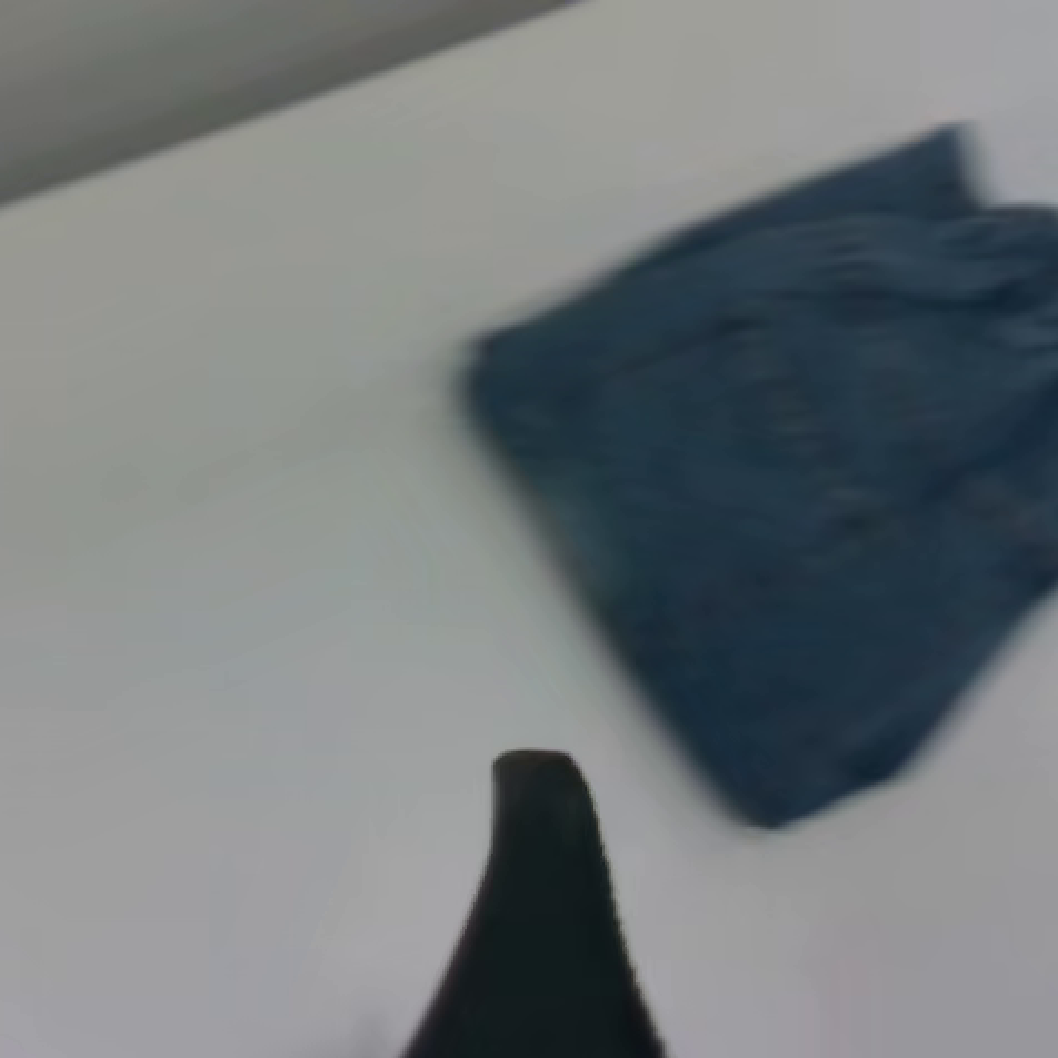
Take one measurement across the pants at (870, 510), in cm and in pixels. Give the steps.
True size ≈ 23.6 cm
Edges: (716, 219), (965, 688)
Size in the image = √((965 − 716)² + (688 − 219)²) = 531 px
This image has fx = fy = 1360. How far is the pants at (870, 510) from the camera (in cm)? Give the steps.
Depth = focal length × true size ÷ size in the image = 1360 × 23.6 ÷ 531 = 60.4 cm
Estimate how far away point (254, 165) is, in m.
0.69
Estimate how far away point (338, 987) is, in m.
0.55
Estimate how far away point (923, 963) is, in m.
0.54
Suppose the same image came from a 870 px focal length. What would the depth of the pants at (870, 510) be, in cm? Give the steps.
Depth = focal length × true size ÷ size in the image = 870 × 23.6 ÷ 531 = 38.7 cm
